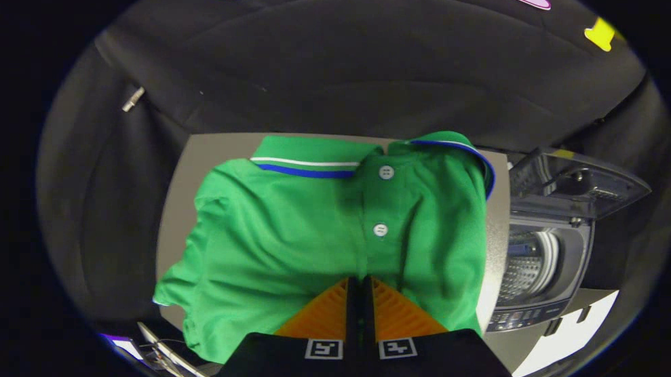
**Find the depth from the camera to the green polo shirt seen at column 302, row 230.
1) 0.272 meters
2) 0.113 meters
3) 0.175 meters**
3)

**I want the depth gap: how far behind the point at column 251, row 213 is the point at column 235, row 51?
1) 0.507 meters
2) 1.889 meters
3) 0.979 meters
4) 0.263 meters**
4)

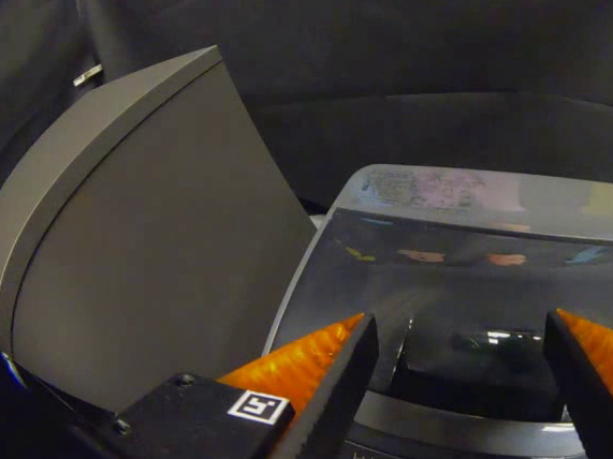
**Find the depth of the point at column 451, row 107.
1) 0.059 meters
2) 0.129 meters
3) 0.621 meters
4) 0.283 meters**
3)

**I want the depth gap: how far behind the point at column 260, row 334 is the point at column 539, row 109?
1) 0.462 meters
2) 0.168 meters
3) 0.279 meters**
2)

